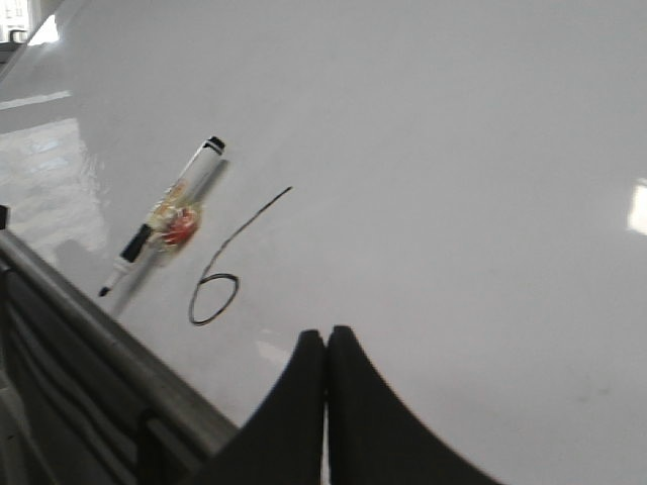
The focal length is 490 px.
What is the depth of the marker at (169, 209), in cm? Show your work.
True span: about 14.4 cm
Endpoints: (104, 295), (222, 142)
Apparent span = sqrt((222 - 104)^2 + (295 - 142)^2) = 193 px
Depth = focal length * true span / apparent span = 490 * 14.4 / 193 = 36.6 cm
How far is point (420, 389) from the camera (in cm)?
23.8
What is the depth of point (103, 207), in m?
0.462
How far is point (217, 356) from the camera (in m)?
0.310
